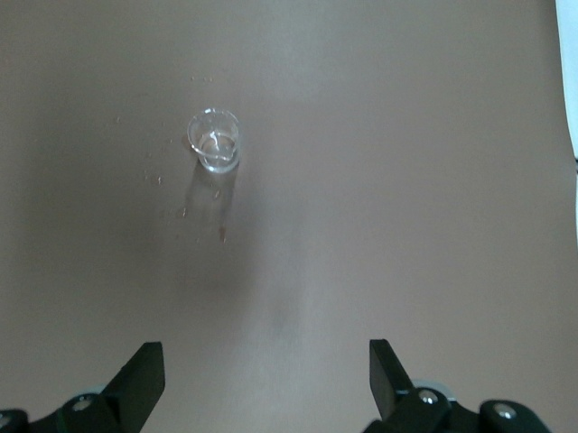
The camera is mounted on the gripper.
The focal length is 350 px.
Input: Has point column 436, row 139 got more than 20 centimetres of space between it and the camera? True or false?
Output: True.
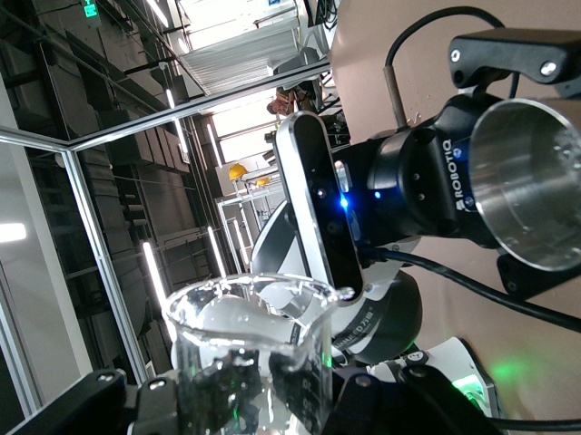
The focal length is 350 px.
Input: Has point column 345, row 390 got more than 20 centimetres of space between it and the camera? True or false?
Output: False.
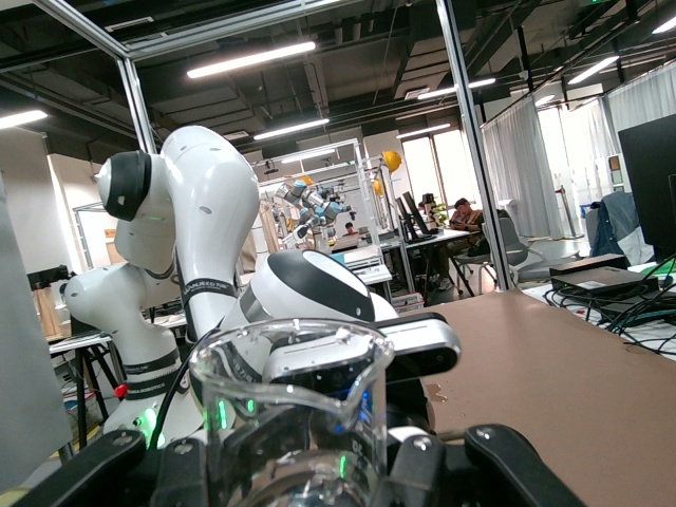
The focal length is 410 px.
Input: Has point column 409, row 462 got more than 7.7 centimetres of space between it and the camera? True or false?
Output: True.
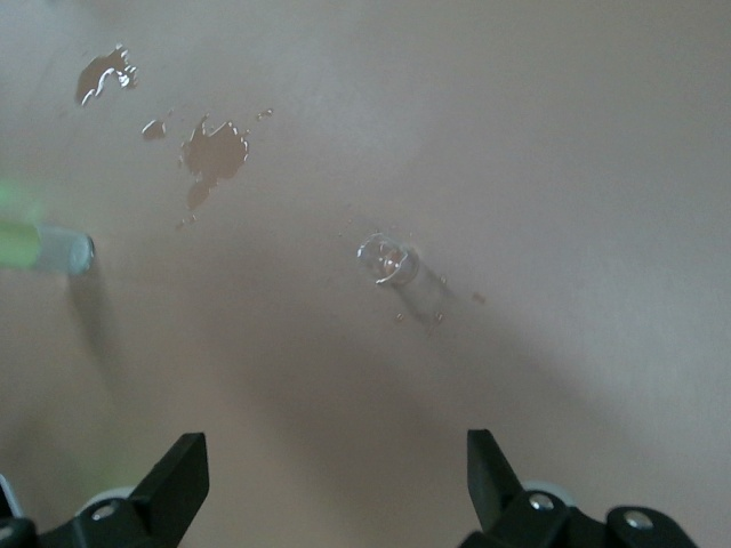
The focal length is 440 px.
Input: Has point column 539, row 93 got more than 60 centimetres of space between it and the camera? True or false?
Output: False.
